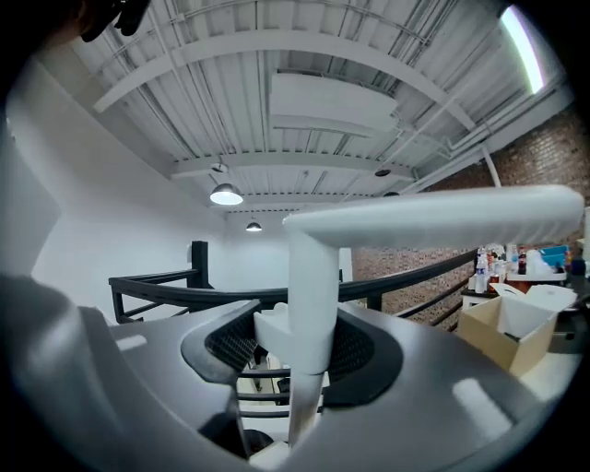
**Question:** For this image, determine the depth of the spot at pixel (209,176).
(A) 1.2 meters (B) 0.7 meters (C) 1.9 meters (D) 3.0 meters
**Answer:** D

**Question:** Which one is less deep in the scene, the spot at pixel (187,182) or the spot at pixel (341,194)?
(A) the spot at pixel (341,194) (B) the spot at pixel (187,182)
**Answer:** B

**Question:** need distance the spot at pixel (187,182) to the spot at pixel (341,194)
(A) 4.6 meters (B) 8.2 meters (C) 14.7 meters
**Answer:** A

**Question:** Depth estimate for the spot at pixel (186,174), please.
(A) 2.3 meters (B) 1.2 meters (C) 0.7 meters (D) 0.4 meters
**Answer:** A

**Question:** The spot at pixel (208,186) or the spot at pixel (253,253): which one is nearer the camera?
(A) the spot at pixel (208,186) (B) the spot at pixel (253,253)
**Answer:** A

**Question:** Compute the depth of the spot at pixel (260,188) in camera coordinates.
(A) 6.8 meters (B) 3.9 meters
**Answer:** B

